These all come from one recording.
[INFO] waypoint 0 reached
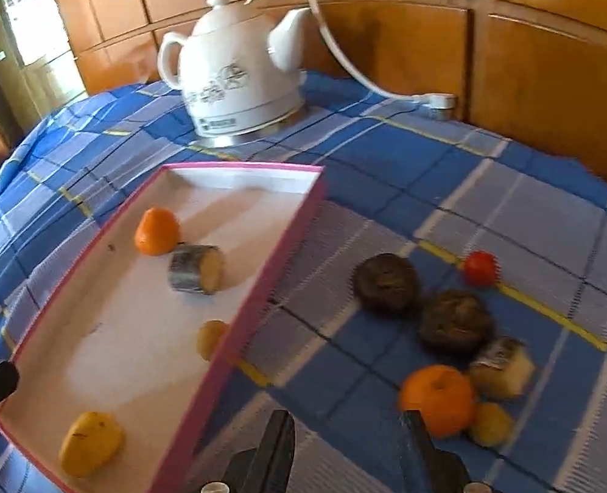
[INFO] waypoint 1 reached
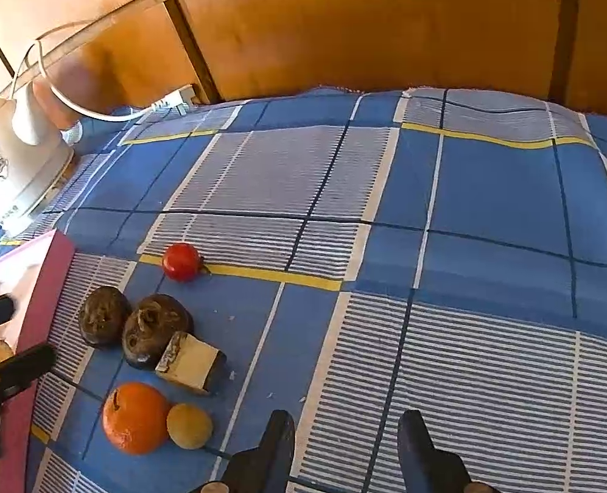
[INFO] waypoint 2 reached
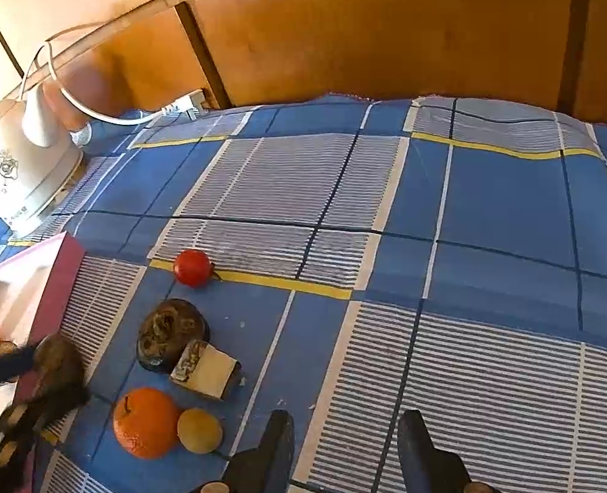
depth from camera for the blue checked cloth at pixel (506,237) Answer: 211 millimeters.
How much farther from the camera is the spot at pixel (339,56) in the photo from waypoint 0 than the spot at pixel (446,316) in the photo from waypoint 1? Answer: 217 millimeters.
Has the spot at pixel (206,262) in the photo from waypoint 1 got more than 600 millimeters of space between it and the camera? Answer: No.
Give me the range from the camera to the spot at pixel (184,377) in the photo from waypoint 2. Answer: 173 millimeters.
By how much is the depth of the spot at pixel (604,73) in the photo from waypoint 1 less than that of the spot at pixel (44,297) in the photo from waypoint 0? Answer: 77 millimeters.
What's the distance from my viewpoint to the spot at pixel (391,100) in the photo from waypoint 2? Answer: 345 millimeters.
